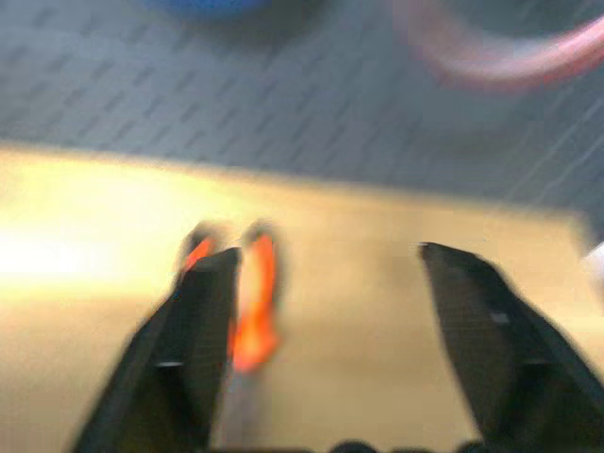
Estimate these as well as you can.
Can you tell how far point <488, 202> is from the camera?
31.1 cm
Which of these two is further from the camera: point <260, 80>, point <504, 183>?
point <504, 183>
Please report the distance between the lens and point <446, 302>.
9.1 cm
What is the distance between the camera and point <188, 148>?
28.0 cm
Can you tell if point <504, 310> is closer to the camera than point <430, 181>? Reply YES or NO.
YES
